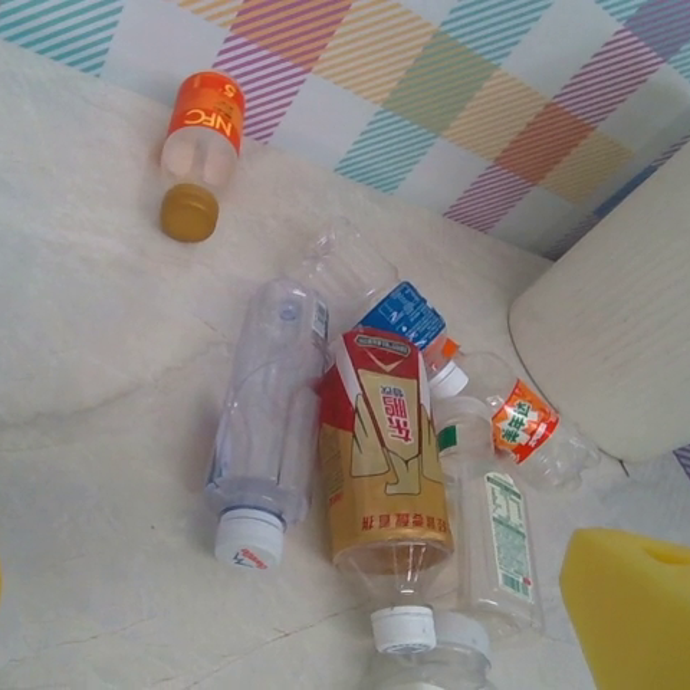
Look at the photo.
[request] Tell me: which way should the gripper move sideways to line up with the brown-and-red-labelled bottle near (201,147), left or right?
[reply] left
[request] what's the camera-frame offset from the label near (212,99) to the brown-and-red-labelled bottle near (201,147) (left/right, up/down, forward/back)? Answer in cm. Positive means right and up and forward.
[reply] [-0.5, -4.3, -1.7]
